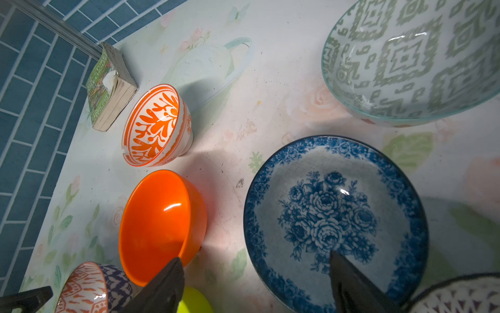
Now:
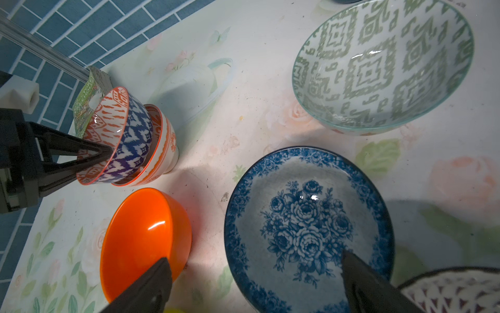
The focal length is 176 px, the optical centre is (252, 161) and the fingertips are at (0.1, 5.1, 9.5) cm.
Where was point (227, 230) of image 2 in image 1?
[247, 217]
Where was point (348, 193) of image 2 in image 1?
[375, 187]
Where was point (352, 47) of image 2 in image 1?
[389, 28]
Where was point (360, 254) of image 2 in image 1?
[384, 250]
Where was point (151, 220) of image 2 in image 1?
[167, 202]
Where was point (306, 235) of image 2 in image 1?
[324, 227]
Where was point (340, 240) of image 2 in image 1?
[361, 234]
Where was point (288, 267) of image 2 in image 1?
[305, 256]
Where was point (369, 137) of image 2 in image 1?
[399, 129]
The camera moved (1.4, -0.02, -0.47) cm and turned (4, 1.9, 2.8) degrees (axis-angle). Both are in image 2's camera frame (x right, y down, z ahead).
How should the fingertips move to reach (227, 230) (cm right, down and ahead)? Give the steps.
Match in image 1: (247, 217)
Lens distortion: small
Without the rotation = (247, 217) rotated by (-4, -1.9, -2.8) degrees = (244, 231)
Disparity in x = 244 - 227 = 17 px
Pixels from centre = 244 - 252 = -8 px
Depth = (focal length * move right - pixels from centre * move ahead) / disparity = (176 * 1.4 - (-8) * (-0.47)) / 17 = (246.4 - 3.76) / 17 = 242.64 / 17 = 14.3 cm
Right of the camera ≈ -2.0 cm
Down from the camera ≈ 5.2 cm
Offset = (right, down, depth) - fingertips = (-2.0, 5.2, 14.3) - (0.1, 5.1, 9.5) = (-2.1, 0.1, 4.8) cm
Is that point where the fingertips would close? no
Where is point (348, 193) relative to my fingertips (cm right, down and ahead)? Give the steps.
Match in image 1: (375, 187)
Lens distortion: small
Without the rotation = (375, 187) rotated by (-4, -1.9, -2.8) degrees = (369, 193)
Disparity in x = 369 - 348 = 21 px
Pixels from centre = 369 - 252 = 117 px
Depth = (focal length * move right - pixels from centre * move ahead) / disparity = (176 * 1.4 - 117 * (-0.47)) / 21 = (246.4 - (-54.99)) / 21 = 301.39 / 21 = 14.4 cm
Right of the camera ≈ 7.9 cm
Down from the camera ≈ 2.4 cm
Offset = (right, down, depth) - fingertips = (7.9, 2.4, 14.4) - (0.1, 5.1, 9.5) = (7.8, -2.7, 4.9) cm
Is that point where the fingertips would close? no
